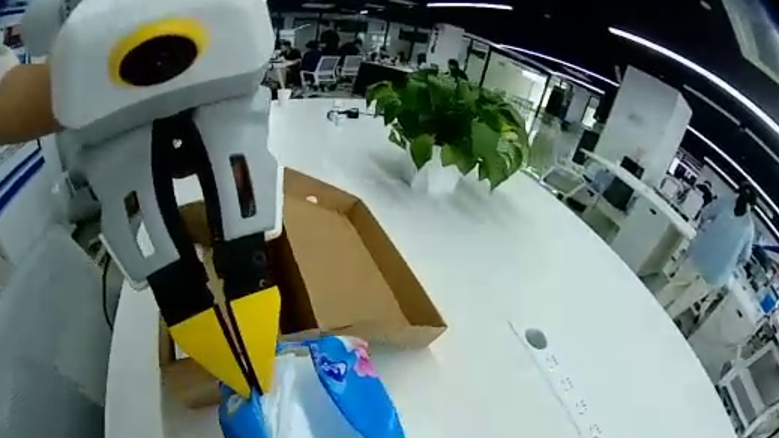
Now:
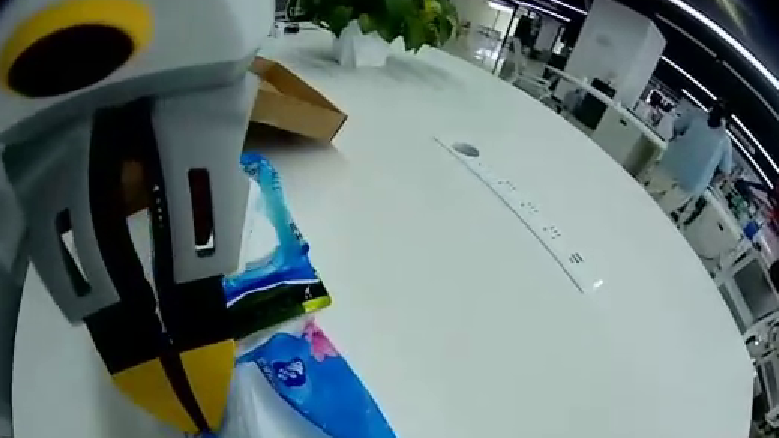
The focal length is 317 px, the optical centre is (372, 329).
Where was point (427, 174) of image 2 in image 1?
[504, 381]
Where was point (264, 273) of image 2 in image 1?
out of view
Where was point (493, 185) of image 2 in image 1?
[555, 383]
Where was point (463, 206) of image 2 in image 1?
[531, 418]
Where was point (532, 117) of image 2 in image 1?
[585, 259]
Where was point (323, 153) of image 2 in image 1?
[420, 354]
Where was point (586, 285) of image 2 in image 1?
out of view
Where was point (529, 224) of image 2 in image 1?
[578, 425]
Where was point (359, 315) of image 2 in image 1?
out of view
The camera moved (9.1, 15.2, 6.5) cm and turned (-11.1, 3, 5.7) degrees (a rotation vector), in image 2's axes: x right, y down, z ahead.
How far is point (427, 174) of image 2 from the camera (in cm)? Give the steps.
In image 1: (504, 381)
Lens distortion: too large to triangulate
Estimated depth ≈ 32.7 cm
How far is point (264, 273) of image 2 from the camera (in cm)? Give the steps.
In image 1: out of view, so can't triangulate
Estimated depth ≈ 18.2 cm
